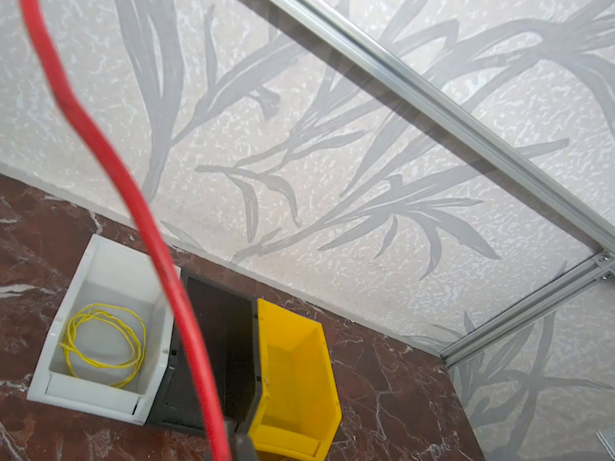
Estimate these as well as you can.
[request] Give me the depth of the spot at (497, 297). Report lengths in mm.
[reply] 869 mm.
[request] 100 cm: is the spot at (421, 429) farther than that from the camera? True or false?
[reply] False.
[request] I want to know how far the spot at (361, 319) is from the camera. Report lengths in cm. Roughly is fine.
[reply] 82 cm.
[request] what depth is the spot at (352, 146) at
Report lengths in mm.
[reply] 589 mm.
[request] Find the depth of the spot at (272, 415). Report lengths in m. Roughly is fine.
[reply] 0.48 m.
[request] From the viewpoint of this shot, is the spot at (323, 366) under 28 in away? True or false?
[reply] True.
